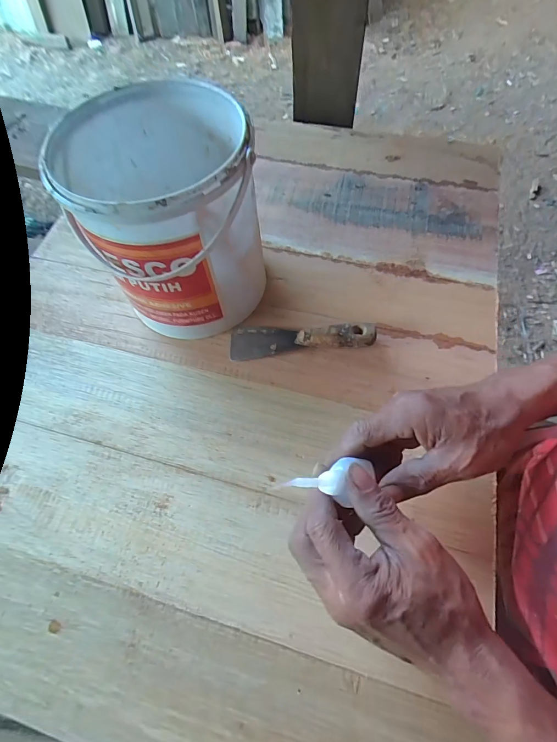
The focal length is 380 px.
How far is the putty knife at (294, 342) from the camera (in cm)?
43.6
